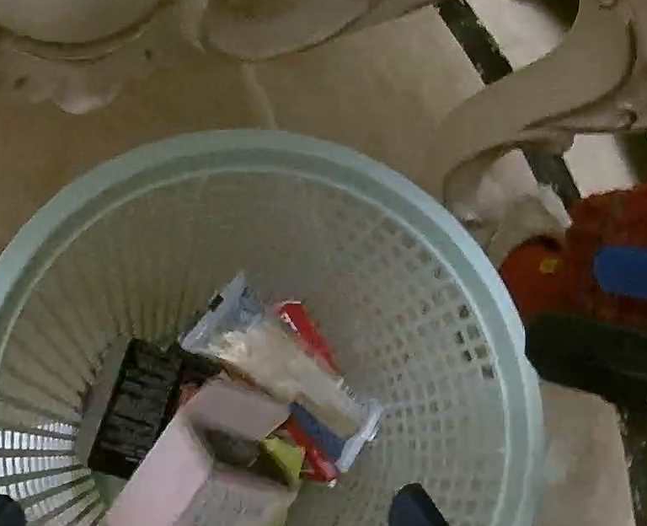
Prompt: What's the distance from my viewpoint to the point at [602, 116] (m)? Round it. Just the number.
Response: 0.34

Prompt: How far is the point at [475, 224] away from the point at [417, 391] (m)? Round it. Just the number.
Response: 0.27

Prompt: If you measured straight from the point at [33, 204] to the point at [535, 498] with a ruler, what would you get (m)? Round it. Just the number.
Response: 0.43

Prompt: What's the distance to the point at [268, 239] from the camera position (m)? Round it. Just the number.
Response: 0.27

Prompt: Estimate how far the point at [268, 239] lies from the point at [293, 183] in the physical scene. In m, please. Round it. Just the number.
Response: 0.04

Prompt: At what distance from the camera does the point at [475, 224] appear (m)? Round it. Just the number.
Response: 0.51

